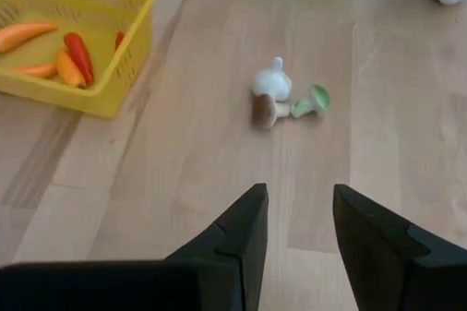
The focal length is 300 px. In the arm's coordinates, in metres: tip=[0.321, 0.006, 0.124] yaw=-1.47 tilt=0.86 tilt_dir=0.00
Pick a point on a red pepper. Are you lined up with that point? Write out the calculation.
Red pepper: pixel (72, 39)
Spot straight below the gripper: (265, 254)
Gap right in the picture: about -0.177 m
Gap up in the picture: about 0.174 m
Picture right, in the arm's axes = (cos(yaw), sin(yaw)) = (cos(-1.47), sin(-1.47)) = (0.101, -0.995)
Picture up, in the arm's axes = (-sin(yaw), cos(yaw)) = (0.995, 0.101)
Move = gap right * picture right + gap up * picture up = -0.177 * (0.101, -0.995) + 0.174 * (0.995, 0.101) = (0.155, 0.194) m
New position = tip + move = (0.321, 0.006) + (0.155, 0.194) = (0.476, 0.200) m
Distance to move = sqrt(0.155^2 + 0.194^2) = 0.248 m
Lined up (within 0.02 m)? 0.248 >= 0.02, so no
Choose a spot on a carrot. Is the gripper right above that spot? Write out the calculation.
Carrot: pixel (17, 33)
Spot straight below the gripper: (265, 254)
Gap right in the picture: about -0.226 m
Gap up in the picture: about 0.177 m
Picture right, in the arm's axes = (cos(yaw), sin(yaw)) = (cos(-1.47), sin(-1.47)) = (0.101, -0.995)
Picture up, in the arm's axes = (-sin(yaw), cos(yaw)) = (0.995, 0.101)
Move = gap right * picture right + gap up * picture up = -0.226 * (0.101, -0.995) + 0.177 * (0.995, 0.101) = (0.153, 0.243) m
New position = tip + move = (0.321, 0.006) + (0.153, 0.243) = (0.474, 0.249) m
Distance to move = sqrt(0.153^2 + 0.243^2) = 0.287 m
Lined up (within 0.02 m)? 0.287 >= 0.02, so no
